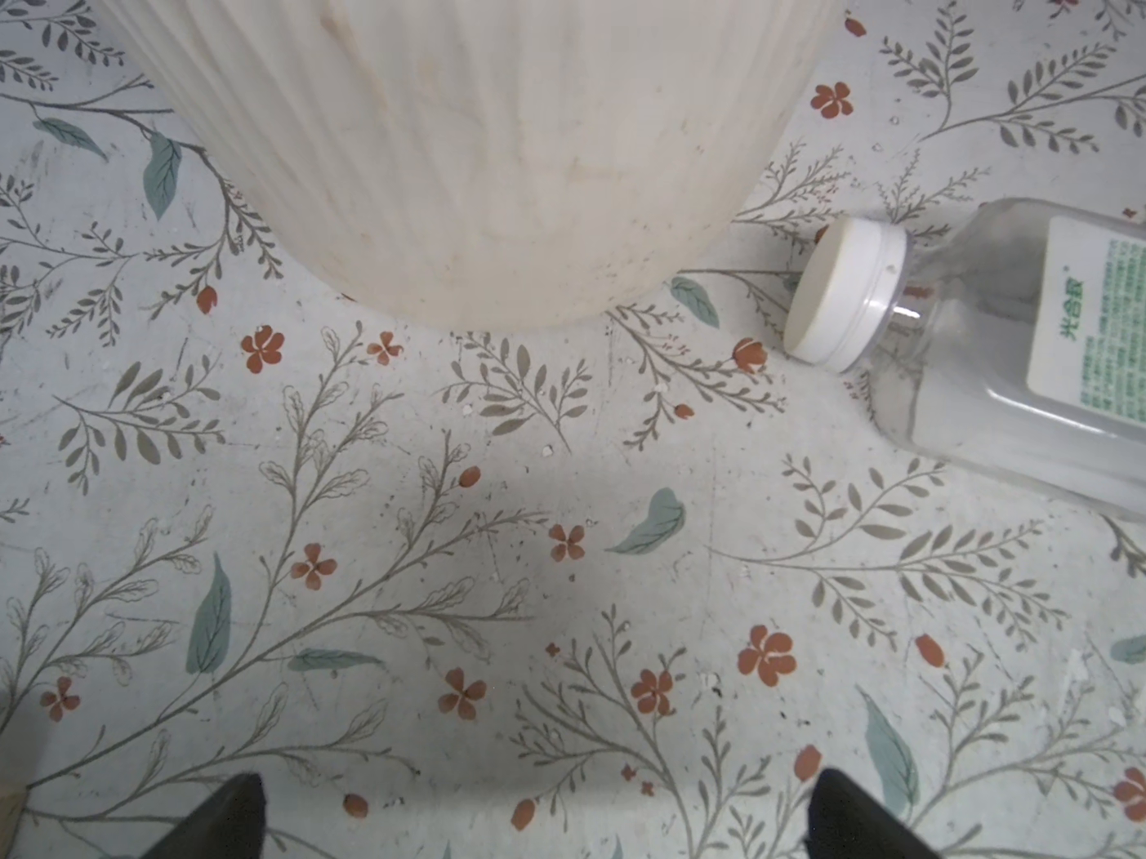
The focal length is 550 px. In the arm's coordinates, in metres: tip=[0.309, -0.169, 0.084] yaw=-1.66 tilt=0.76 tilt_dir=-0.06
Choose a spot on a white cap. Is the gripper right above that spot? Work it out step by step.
White cap: pixel (840, 295)
Spot straight below the gripper: (541, 744)
Offset right in the picture ≈ 0.085 m
Offset up in the picture ≈ 0.112 m
Picture right, in the arm's axes = (cos(yaw), sin(yaw)) = (cos(-1.66), sin(-1.66)) = (-0.089, -0.996)
Picture up, in the arm's axes = (-sin(yaw), cos(yaw)) = (0.996, -0.089)
Move = offset right * picture right + offset up * picture up = 0.085 * (-0.089, -0.996) + 0.112 * (0.996, -0.089) = (0.104, -0.095) m
Target = tip + move = (0.309, -0.169) + (0.104, -0.095) = (0.413, -0.264) m
Distance to move = sqrt(0.104^2 + (-0.095)^2) = 0.141 m
Lined up (within 0.02 m)? 0.141 >= 0.02, so no
